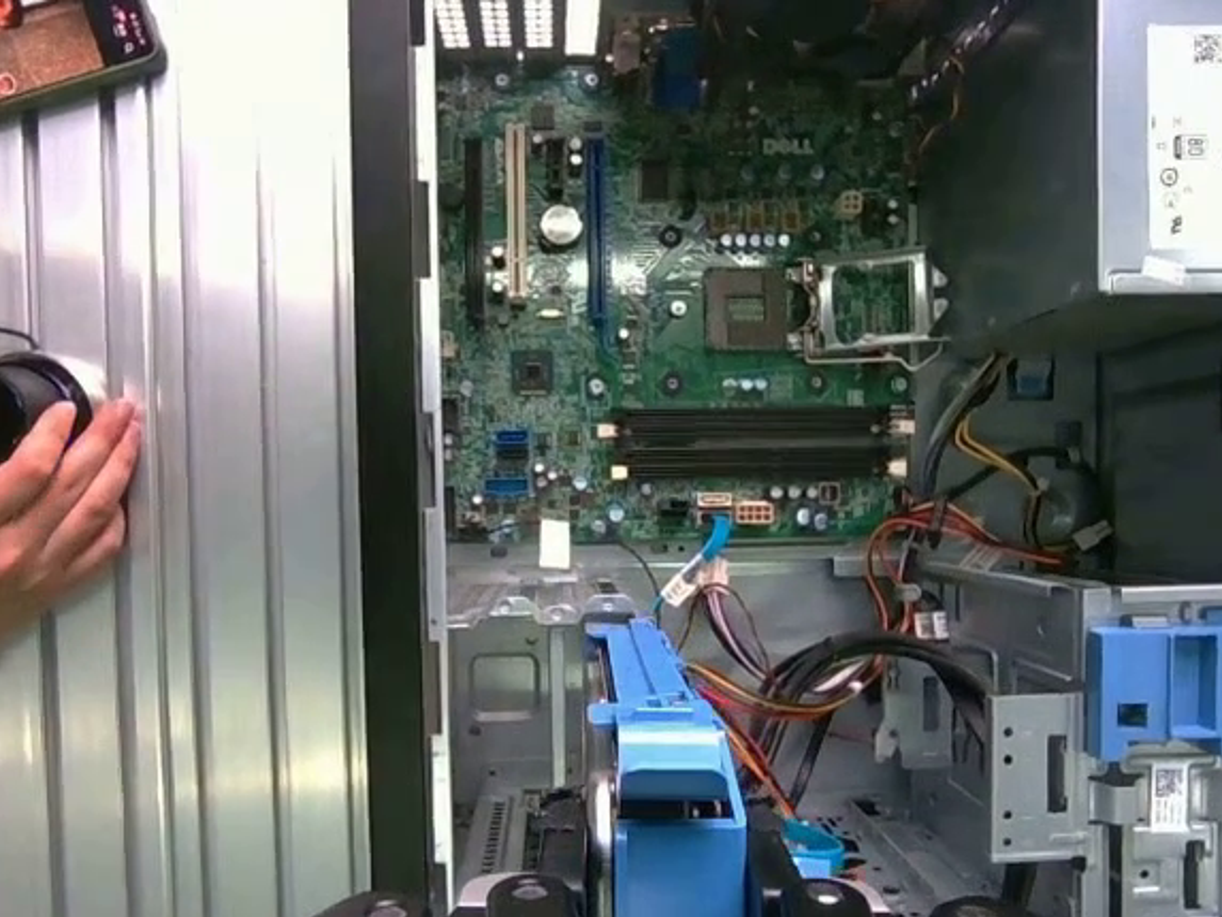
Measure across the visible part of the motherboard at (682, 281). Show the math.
Actual size: about 23.3 cm
Edges: (682, 73), (682, 538)
Apparent size = 538 - 73 = 465 px
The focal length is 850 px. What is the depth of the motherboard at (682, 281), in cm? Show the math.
Distance from the camera = focal length * actual size / apparent size = 850 * 23.3 / 465 = 42.6 cm
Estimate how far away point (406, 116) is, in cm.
27.2
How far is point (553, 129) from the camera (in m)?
0.427
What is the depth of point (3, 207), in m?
0.434
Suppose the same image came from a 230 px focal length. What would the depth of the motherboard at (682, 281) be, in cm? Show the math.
Distance from the camera = focal length * actual size / apparent size = 230 * 23.3 / 465 = 11.5 cm
